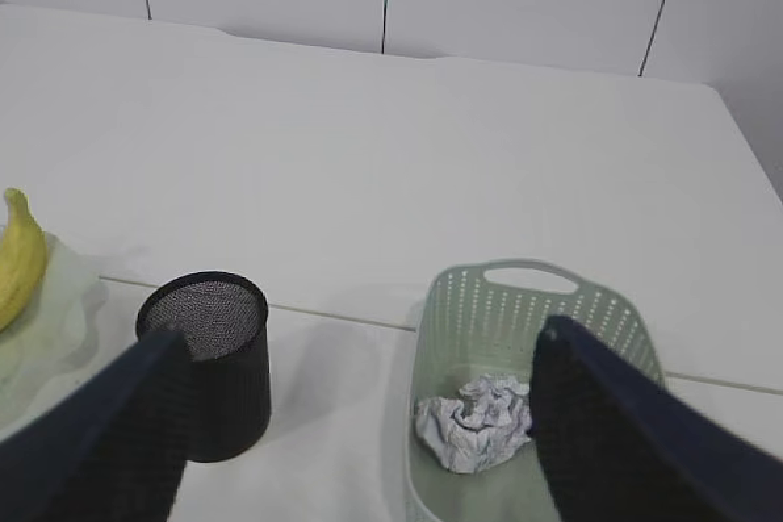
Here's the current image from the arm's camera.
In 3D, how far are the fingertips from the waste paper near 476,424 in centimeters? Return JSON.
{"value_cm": 33.9}

